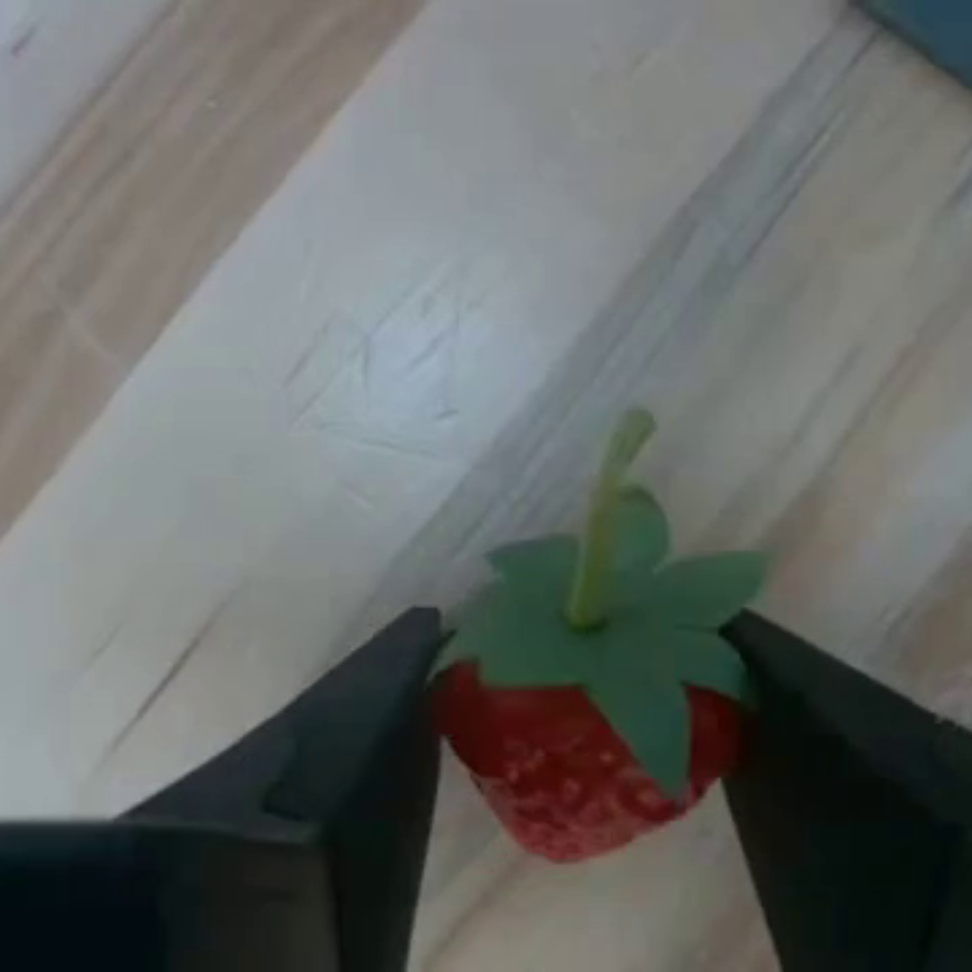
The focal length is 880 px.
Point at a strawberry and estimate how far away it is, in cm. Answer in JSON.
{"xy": [589, 687], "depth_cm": 9.0}
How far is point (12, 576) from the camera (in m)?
0.112
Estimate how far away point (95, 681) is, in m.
0.111
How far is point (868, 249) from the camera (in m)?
0.104
